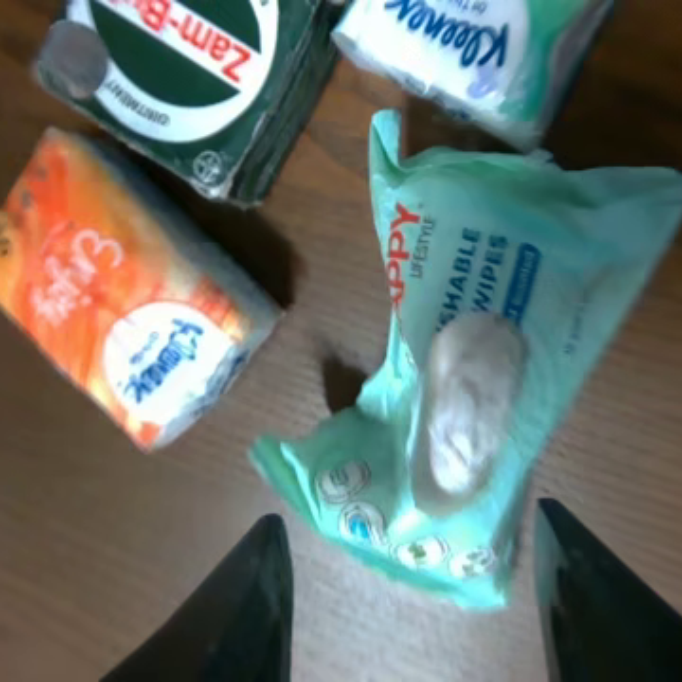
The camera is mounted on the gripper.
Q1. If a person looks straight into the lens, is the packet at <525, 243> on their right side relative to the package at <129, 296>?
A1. no

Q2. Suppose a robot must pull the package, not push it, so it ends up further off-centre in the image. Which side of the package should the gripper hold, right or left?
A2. left

